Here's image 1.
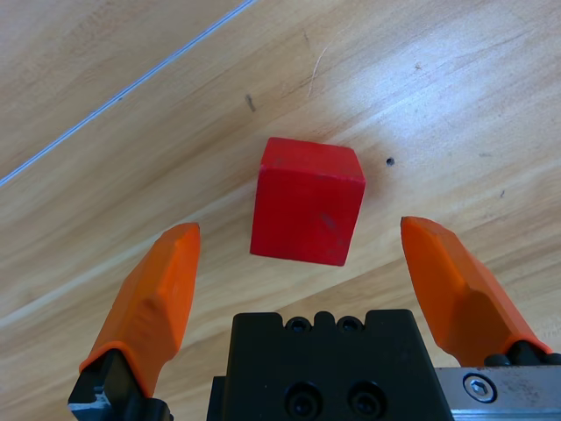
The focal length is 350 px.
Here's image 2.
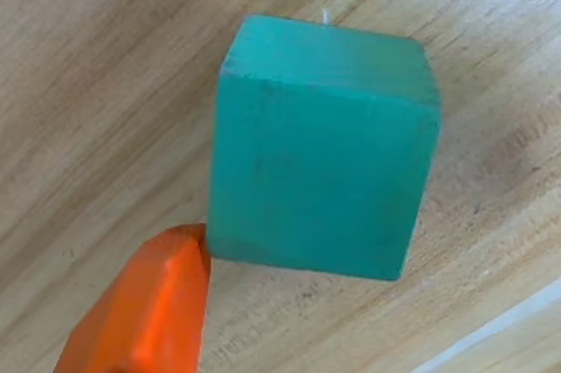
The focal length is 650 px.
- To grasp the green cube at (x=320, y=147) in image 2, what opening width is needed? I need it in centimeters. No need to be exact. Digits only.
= 4
